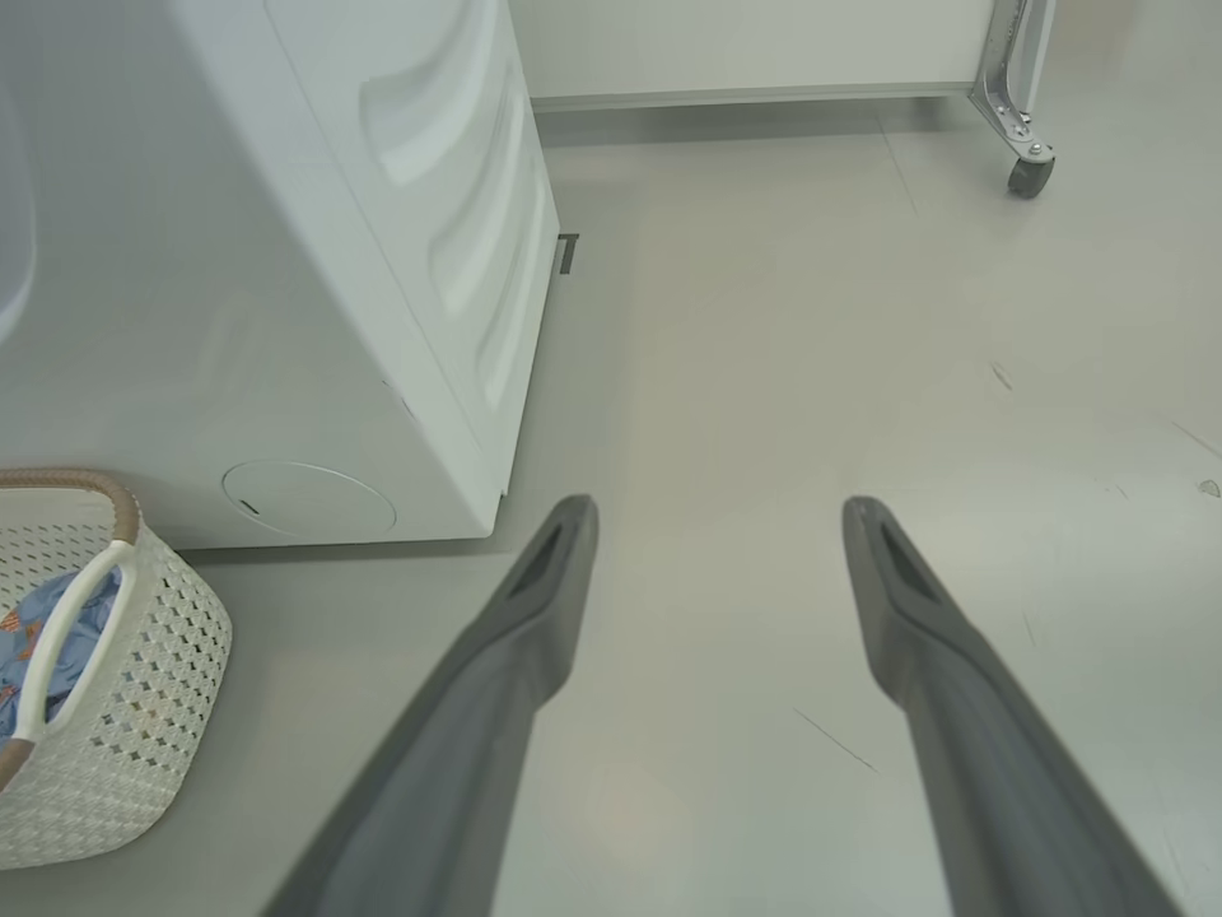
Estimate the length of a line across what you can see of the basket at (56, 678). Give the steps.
Actual span ≈ 22.8 cm
Opposite edges: (56, 470), (56, 861)
Span in pixels = 861 − 470 = 391 px
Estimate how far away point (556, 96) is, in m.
0.815
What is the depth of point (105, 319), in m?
0.294
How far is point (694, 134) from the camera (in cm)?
91.0
